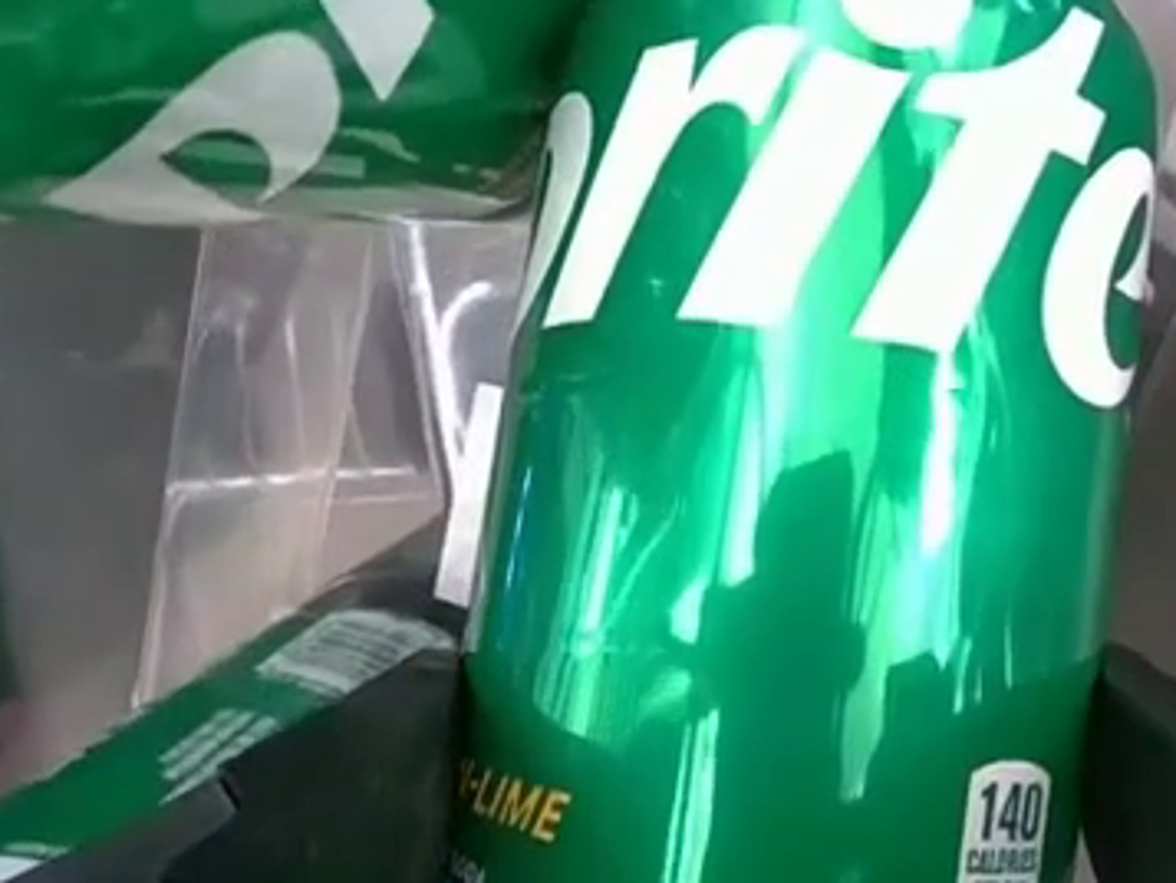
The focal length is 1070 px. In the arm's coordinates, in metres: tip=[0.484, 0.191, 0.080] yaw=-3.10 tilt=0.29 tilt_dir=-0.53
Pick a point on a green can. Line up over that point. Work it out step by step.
Green can: at (798, 541)
Spot straight below the gripper: (774, 702)
Offset right in the image ≈ 0.006 m
Offset up in the image ≈ 0.023 m
Image right, in the arm's axes = (cos(yaw), sin(yaw)) = (cos(-3.10), sin(-3.10)) = (-0.999, -0.042)
Image up, in the arm's axes = (-sin(yaw), cos(yaw)) = (0.042, -0.999)
Move = offset right × image right + offset up × image up = 0.006 × (-0.999, -0.042) + 0.023 × (0.042, -0.999) = (-0.005, -0.023) m
Target = tip + move = (0.484, 0.191) + (-0.005, -0.023) = (0.479, 0.168) m
Length of the move = √((-0.005)² + (-0.023)²) = 0.024 m
Lined up before the move (within 0.02 m)? 0.024 ≥ 0.02, so no
